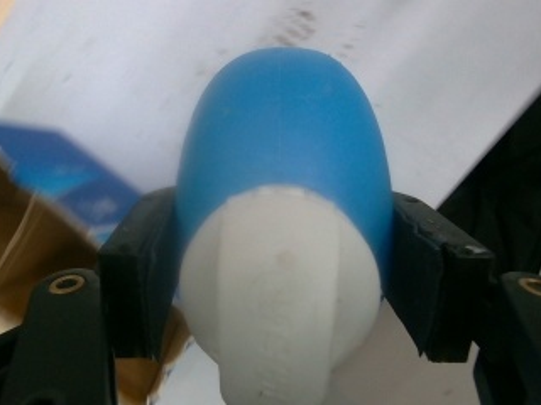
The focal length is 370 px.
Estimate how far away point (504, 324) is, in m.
0.065
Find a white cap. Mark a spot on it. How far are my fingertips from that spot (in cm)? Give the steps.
Where the fingertips would meet: at (269, 227), depth ≈ 11.4 cm
White cap: at (279, 286), depth ≈ 6.1 cm
Ahead = object depth - fingertip depth = 6.1 - 11.4 = -5.3 cm
Right of the fingertips ≈ -0.3 cm
Down from the fingertips ≈ 0.6 cm
Total distance = √(ahead² + right² + down²) = √((-5.3)² + (-0.3)² + 0.6²) = 5.3 cm
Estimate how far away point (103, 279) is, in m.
0.071
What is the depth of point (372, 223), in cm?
8.4
